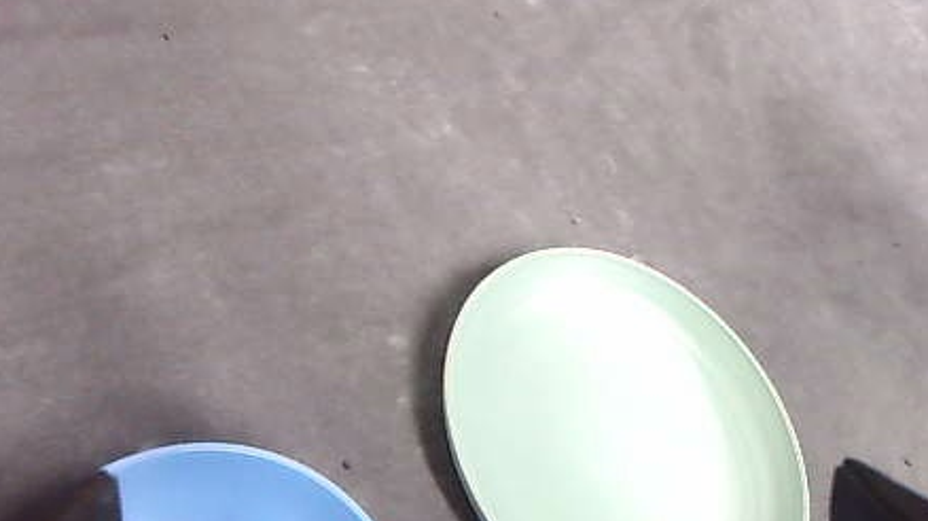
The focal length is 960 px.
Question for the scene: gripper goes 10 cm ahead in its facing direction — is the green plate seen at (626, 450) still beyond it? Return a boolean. True
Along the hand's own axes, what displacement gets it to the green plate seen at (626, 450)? Go 7.0 cm to the right, 17.9 cm down and 30.2 cm forward.
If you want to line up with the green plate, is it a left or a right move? Going by the photo, right.
